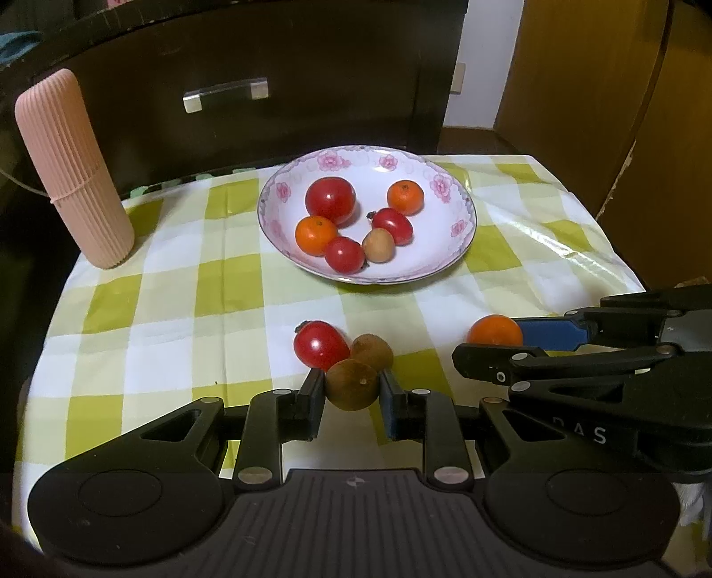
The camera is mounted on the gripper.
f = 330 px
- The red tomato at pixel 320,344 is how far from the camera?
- 198 mm
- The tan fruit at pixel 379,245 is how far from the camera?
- 245 mm
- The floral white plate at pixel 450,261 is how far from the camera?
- 229 mm
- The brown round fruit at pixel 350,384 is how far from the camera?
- 140 mm
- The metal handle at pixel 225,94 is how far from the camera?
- 277 mm
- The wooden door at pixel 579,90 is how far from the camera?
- 520 mm
